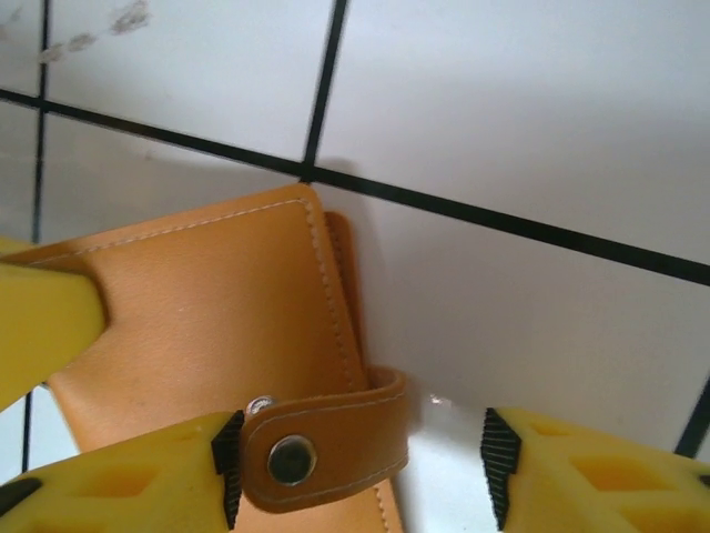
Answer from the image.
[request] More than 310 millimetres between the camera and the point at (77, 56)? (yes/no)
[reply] No
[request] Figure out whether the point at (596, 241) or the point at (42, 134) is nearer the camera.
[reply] The point at (596, 241)
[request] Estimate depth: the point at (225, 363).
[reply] 109 millimetres
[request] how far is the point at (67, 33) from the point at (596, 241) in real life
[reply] 161 millimetres
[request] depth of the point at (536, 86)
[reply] 92 millimetres
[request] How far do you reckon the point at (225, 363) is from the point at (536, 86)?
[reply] 95 millimetres
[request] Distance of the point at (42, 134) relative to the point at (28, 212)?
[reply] 28 millimetres
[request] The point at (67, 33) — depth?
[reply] 134 millimetres
